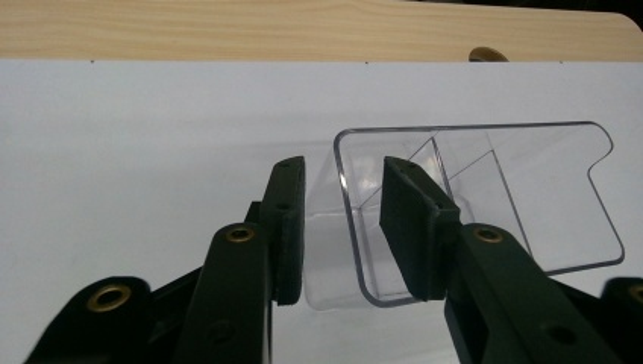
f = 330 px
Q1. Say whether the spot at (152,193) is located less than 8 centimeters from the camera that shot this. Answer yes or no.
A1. no

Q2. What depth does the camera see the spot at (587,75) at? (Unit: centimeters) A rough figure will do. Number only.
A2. 32

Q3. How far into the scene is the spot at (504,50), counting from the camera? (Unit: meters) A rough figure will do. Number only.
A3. 0.34

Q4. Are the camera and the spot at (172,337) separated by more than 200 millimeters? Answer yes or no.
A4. no

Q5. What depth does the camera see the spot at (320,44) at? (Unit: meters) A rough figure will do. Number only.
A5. 0.29

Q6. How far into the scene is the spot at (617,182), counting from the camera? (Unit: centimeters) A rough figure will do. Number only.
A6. 28

